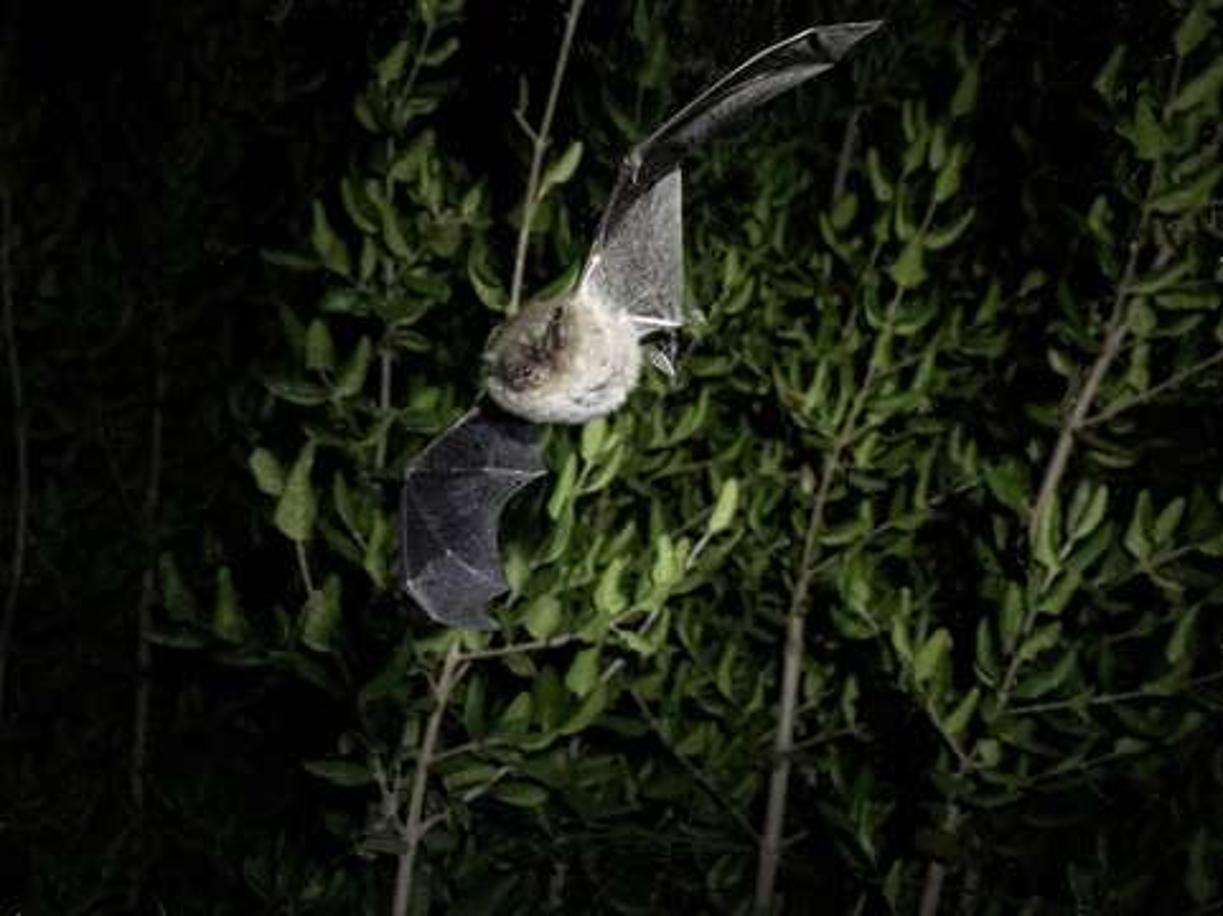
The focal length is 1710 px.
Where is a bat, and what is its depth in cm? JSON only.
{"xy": [578, 339], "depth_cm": 46.8}
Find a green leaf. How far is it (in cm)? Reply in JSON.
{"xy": [298, 499], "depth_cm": 48.7}
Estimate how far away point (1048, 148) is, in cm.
60.1
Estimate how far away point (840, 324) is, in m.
0.59
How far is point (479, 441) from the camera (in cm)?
49.4
